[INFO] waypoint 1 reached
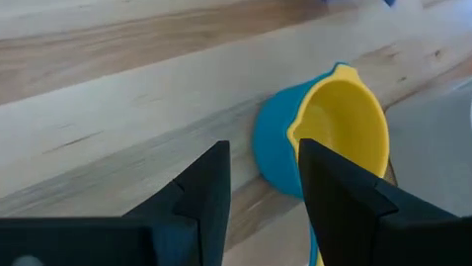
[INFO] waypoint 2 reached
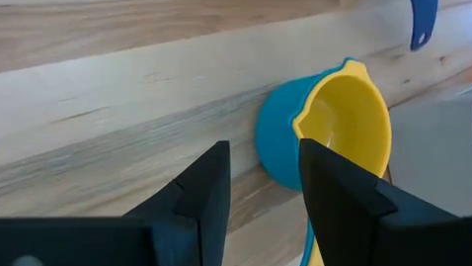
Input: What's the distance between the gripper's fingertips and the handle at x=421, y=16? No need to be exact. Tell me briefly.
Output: I estimate 25 cm.
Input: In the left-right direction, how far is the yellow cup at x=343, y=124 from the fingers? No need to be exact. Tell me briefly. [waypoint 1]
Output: My estimate is 7 cm to the right.
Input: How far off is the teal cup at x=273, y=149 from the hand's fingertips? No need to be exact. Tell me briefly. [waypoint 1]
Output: Around 10 cm, I'd say.
